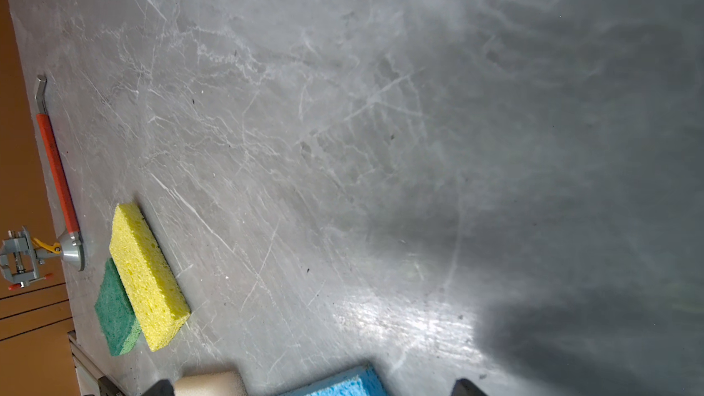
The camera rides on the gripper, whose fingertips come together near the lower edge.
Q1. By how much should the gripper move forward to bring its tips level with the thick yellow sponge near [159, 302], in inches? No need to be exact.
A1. Approximately 5 in.

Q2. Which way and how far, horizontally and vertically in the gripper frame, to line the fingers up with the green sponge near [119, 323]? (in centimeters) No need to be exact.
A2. Left by 22 cm / down by 14 cm.

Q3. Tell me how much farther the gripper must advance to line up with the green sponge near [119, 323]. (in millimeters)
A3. Approximately 178 mm.

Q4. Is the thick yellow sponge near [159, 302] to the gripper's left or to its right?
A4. Left.

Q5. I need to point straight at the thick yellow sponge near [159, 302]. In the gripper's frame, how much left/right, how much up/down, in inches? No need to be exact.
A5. Left by 6 in / down by 3 in.

